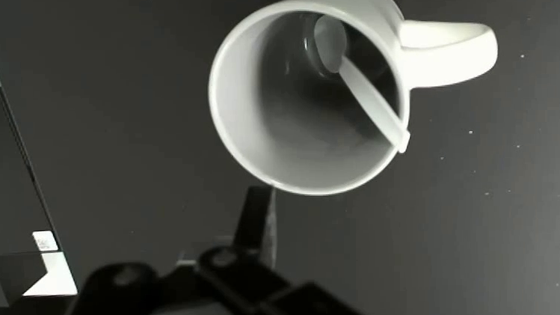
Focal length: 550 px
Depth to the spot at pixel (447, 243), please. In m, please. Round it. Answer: about 0.38 m
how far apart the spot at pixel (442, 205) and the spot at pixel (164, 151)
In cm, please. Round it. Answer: about 20 cm
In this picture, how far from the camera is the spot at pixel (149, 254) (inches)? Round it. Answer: about 18 in
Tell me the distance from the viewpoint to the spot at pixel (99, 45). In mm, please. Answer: about 389 mm
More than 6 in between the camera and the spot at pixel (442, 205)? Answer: yes
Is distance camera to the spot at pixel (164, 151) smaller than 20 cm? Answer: no
